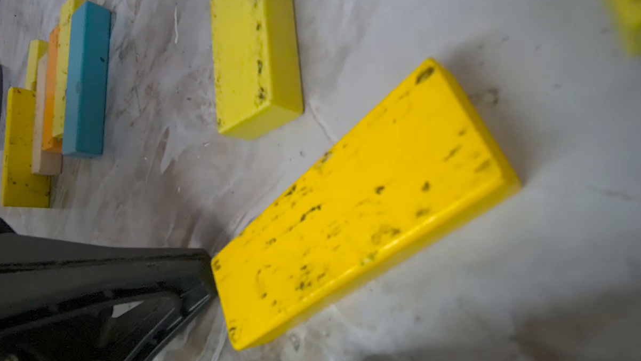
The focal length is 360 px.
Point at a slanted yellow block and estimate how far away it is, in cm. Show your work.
Location: (25, 187)
Edge pixels: (24, 206), (31, 91)
Span in pixels = sqrt((31 - 24)**2 + (206 - 91)**2) = 115 px
Actual span ~ 8.8 cm
Distance = focal length * actual span / span in pixels = 360 * 8.8 / 115 = 27.5 cm
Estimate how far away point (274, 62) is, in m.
0.11
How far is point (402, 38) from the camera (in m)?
0.10
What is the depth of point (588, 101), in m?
0.07
